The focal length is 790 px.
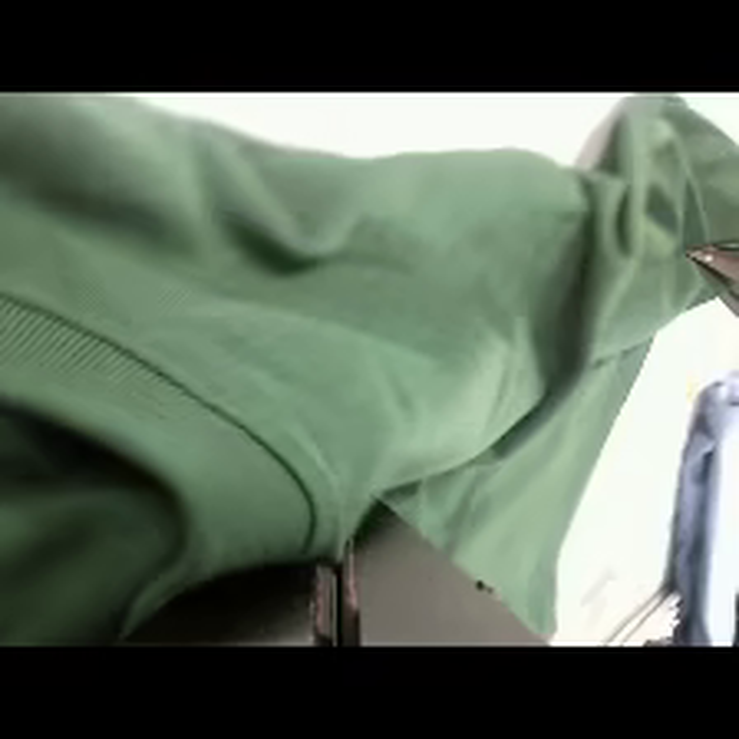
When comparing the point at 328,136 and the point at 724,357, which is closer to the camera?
the point at 328,136

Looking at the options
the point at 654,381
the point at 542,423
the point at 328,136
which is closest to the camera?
the point at 328,136

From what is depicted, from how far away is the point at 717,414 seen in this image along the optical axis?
679mm

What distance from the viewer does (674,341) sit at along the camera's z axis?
0.58 m

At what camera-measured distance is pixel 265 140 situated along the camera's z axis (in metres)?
0.24

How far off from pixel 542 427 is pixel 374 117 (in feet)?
0.69

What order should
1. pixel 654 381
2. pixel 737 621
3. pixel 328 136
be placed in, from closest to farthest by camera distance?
pixel 328 136 → pixel 654 381 → pixel 737 621

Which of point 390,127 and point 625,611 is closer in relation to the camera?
point 390,127

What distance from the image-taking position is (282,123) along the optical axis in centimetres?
24.4

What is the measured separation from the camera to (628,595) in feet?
2.03

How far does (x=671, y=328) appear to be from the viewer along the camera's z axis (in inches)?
22.54

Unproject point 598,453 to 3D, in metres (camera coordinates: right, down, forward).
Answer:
(0.161, 0.045, 0.501)

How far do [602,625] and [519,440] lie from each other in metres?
0.25

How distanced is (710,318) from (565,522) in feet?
0.89

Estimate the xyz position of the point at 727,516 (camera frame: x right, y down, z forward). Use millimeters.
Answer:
(340, 119, 704)

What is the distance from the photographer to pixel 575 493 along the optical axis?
0.48m

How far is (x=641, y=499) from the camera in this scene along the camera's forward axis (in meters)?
0.60

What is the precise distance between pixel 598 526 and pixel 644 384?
10.5 centimetres

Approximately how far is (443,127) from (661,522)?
46.0cm

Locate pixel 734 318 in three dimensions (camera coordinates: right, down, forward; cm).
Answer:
(34.3, -5.6, 69.8)

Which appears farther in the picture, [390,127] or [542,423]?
[542,423]

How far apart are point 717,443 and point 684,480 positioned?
0.04m

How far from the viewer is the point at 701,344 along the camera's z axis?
0.64 meters
